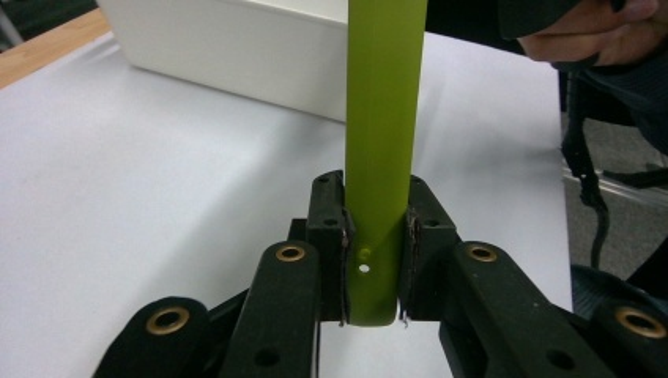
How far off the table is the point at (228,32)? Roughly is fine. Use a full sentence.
The point at (228,32) is 68 millimeters above the table.

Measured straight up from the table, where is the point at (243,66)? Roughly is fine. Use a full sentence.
The point at (243,66) is 40 millimeters above the table.

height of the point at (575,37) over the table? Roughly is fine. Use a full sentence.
Measured up from the table, the point at (575,37) is at 117 millimeters.

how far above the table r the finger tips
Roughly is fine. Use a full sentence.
The fingertips are 114 millimeters off the table.

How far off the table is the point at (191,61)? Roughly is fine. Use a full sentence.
The point at (191,61) is 30 millimeters above the table.

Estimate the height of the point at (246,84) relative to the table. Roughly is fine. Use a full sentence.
Relative to the table, the height of the point at (246,84) is 20 millimeters.

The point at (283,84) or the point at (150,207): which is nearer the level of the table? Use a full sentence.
The one that's lower is the point at (150,207).

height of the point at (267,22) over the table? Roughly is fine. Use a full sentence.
Measured up from the table, the point at (267,22) is at 84 millimeters.

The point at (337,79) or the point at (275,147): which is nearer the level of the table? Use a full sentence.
Of the point at (337,79) and the point at (275,147), the point at (275,147) is lower.

